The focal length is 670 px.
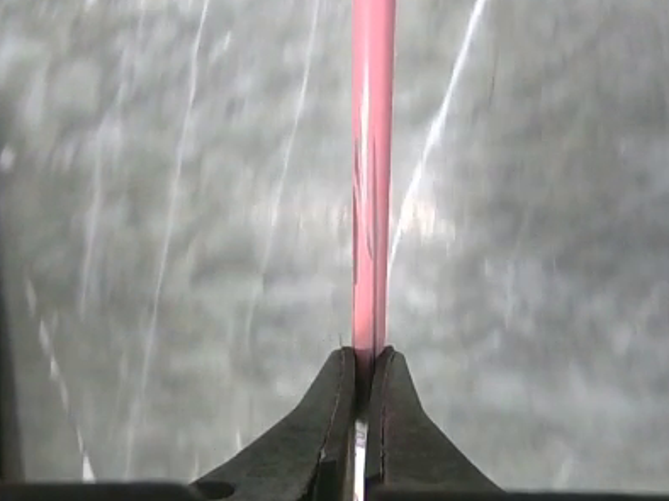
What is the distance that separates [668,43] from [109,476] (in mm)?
262

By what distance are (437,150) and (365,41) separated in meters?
0.082

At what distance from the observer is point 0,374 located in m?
0.284

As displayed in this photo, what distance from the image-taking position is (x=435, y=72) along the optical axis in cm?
18.0

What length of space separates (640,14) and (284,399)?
0.542ft

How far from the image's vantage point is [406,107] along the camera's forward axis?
0.611 ft

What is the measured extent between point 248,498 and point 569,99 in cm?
13.9

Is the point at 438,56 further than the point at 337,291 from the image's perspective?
No

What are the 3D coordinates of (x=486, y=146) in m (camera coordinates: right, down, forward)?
(0.042, -0.028, 0.182)

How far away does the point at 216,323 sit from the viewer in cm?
23.6

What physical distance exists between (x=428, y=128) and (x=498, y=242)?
3.8cm

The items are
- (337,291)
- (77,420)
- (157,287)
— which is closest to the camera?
(337,291)

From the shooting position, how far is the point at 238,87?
0.661ft

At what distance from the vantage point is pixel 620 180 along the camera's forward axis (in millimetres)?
173

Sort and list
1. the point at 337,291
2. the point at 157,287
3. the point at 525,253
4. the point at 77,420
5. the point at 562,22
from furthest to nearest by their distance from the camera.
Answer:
the point at 77,420
the point at 157,287
the point at 337,291
the point at 525,253
the point at 562,22

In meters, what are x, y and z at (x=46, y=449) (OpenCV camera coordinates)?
(-0.123, 0.085, 0.292)

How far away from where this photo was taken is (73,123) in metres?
0.226

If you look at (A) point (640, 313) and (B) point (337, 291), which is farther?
(B) point (337, 291)

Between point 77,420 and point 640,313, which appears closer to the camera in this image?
point 640,313

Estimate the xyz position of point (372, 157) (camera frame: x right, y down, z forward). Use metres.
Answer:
(0.007, -0.016, 0.116)

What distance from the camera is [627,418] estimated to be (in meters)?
0.196

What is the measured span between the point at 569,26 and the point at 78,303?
193 mm

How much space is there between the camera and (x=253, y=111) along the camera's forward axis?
0.203 m
